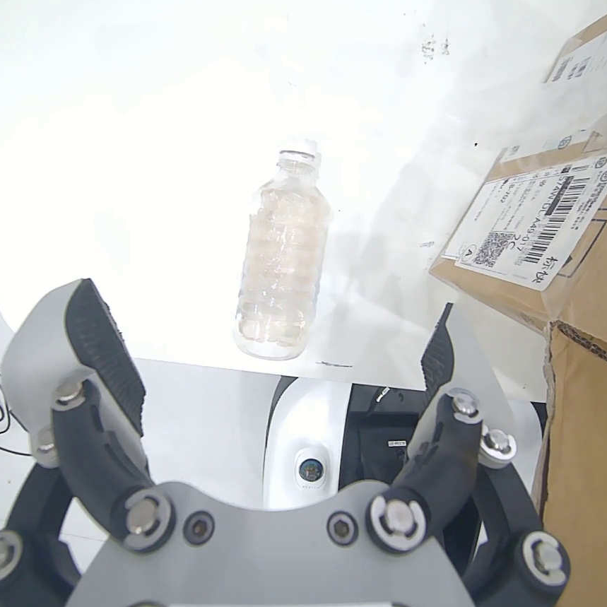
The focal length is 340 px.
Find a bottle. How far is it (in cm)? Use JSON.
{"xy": [288, 215], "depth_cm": 26.8}
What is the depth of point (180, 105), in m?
0.30
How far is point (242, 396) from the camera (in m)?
1.04
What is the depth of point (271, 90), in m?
0.29
